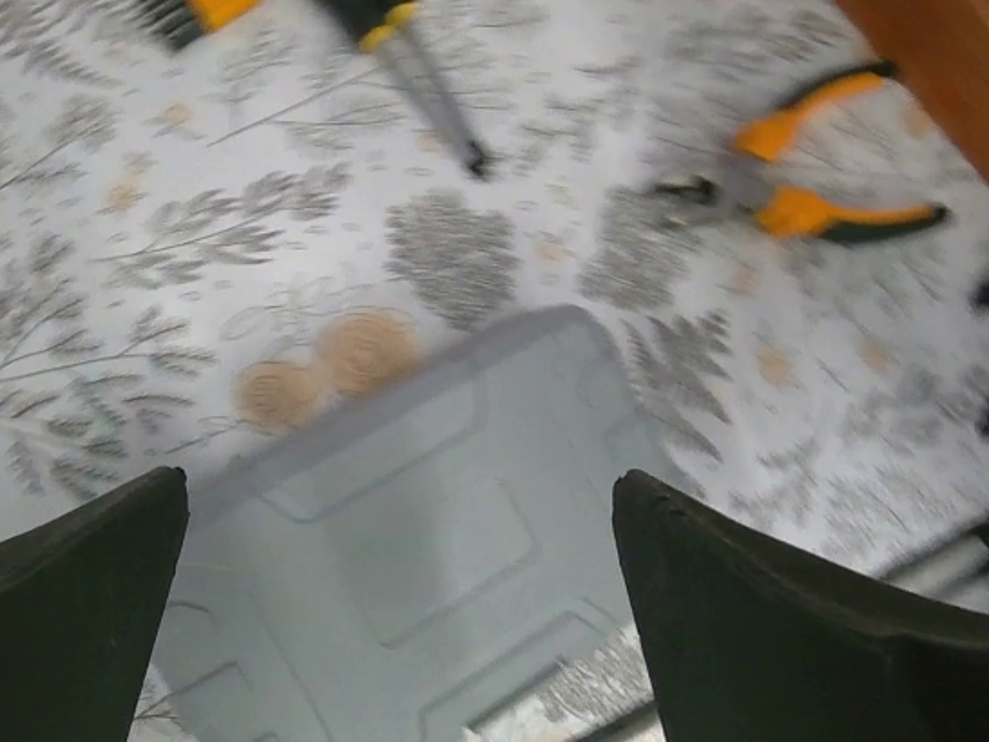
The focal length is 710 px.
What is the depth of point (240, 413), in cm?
28.1
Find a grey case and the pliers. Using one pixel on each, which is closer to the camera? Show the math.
Grey case: pixel (395, 570), depth ≈ 23.7 cm
Pliers: pixel (785, 209), depth ≈ 32.1 cm
Depths: 23.7 < 32.1
Answer: grey case
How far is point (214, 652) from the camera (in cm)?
22.3
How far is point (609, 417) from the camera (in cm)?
26.0
